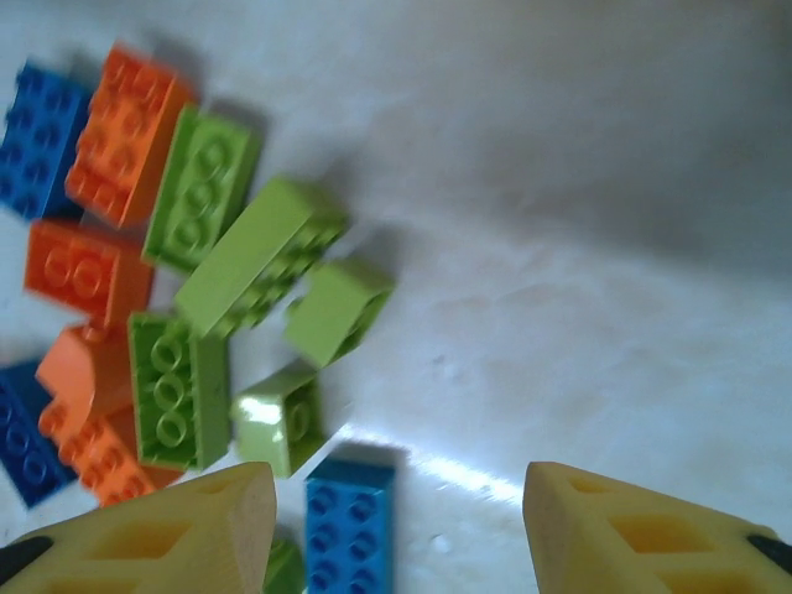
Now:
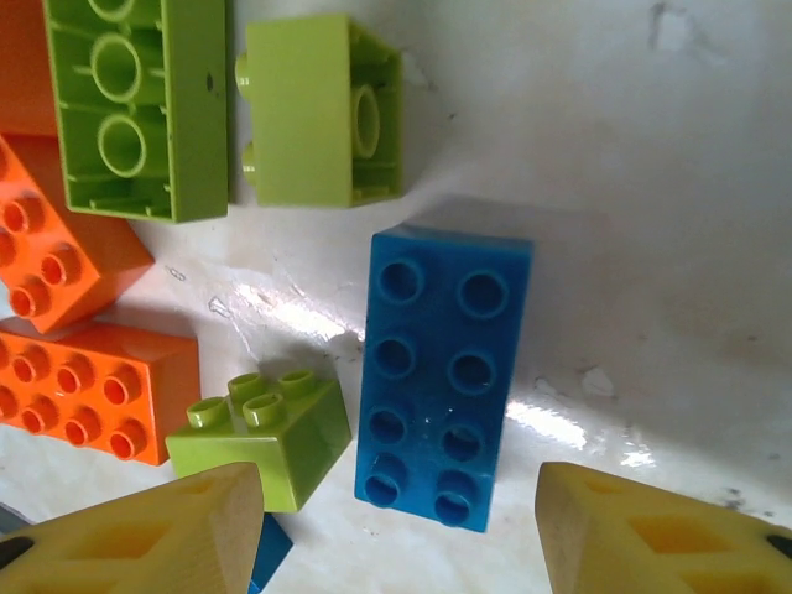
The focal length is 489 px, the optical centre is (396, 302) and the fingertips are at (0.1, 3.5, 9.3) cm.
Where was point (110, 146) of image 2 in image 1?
[163, 432]
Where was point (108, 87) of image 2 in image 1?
[163, 402]
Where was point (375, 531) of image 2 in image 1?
out of view
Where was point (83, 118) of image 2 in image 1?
[149, 414]
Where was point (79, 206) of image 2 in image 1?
[146, 460]
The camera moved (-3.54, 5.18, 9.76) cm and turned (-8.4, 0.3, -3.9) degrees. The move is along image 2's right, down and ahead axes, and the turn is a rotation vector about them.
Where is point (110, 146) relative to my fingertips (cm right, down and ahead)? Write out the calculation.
Match in image 1: (163, 432)
Lens distortion: small
With the camera's turn undone = (163, 432) rotated by (8.4, -0.3, 3.9) degrees = (160, 342)
Disparity in y = 342 - 146 = 196 px
Pixels from centre = 342 - 302 = 40 px
Depth = (focal length * move down - pixels from centre * move ahead) / disparity = (489 * 5.18 - 40 * 9.76) / 196 = (2533.02 - 390.4) / 196 = 2142.62 / 196 = 10.9 cm
Right of the camera = (x - centre x) * depth / focal length = (110 - 396) * 10.9 / 489 = -6.4 cm
Down from the camera = (y - centre y) * depth / focal length = (146 - 302) * 10.9 / 489 = -3.5 cm
Offset = (right, down, depth) - fingertips = (-6.4, -3.5, 10.9) - (0.1, 3.5, 9.3) = (-6.5, -7.0, 1.6) cm
Between the fingers? no
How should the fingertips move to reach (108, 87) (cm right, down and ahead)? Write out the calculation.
Match in image 1: (163, 402)
Lens distortion: small
With the camera's turn undone = (163, 402) rotated by (8.4, -0.3, 3.9) degrees = (160, 313)
Disparity in y = 313 - 87 = 226 px
Pixels from centre = 313 - 302 = 11 px
Depth = (focal length * move down - pixels from centre * move ahead) / disparity = (489 * 5.18 - 11 * 9.76) / 226 = (2533.02 - 107.36) / 226 = 2425.66 / 226 = 10.7 cm
Right of the camera = (x - centre x) * depth / focal length = (108 - 396) * 10.7 / 489 = -6.3 cm
Down from the camera = (y - centre y) * depth / focal length = (87 - 302) * 10.7 / 489 = -4.7 cm
Offset = (right, down, depth) - fingertips = (-6.3, -4.7, 10.7) - (0.1, 3.5, 9.3) = (-6.4, -8.2, 1.4) cm
Between the fingers? no
